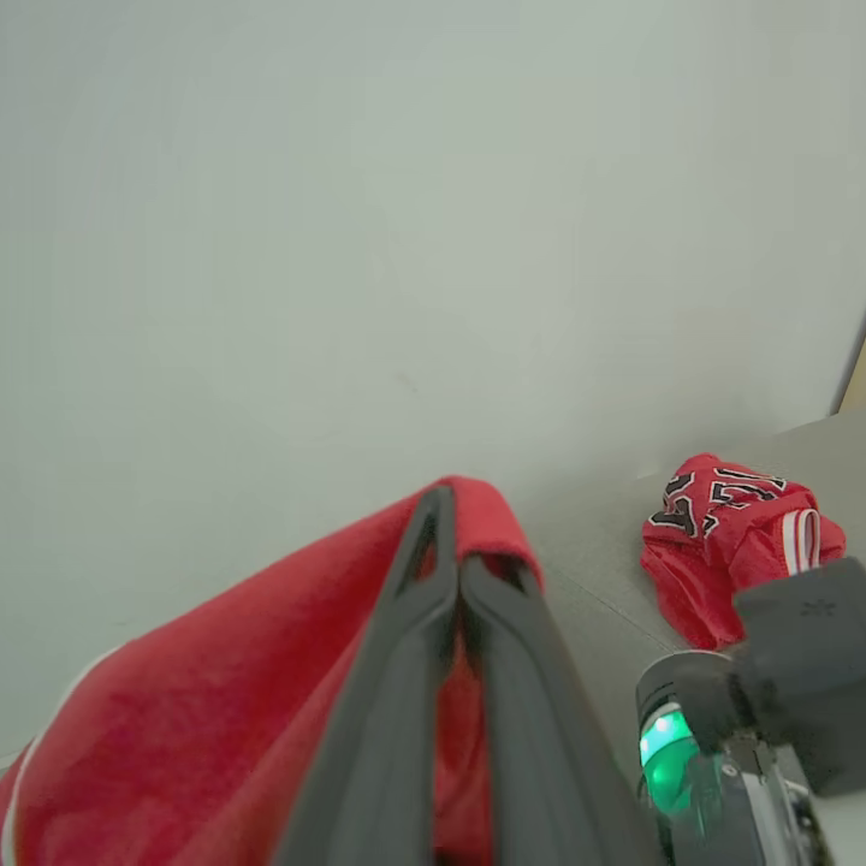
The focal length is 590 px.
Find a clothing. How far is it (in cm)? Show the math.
Location: (739, 533)
Edge pixels: (658, 596), (795, 482)
Size in pixels = sqrt((795 - 658)^2 + (596 - 482)^2) = 178 px
True size: about 15.7 cm
Depth = focal length * true size / size in pixels = 590 * 15.7 / 178 = 52.0 cm
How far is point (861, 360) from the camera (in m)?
1.417
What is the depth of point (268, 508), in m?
0.698
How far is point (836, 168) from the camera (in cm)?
115.5
